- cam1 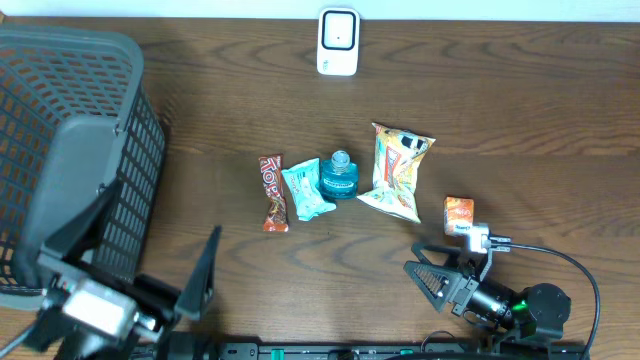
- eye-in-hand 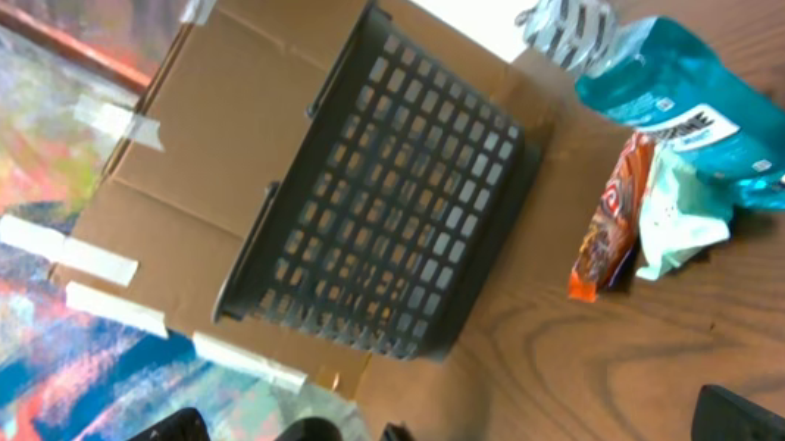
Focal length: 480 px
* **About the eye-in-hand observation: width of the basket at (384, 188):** 26 centimeters
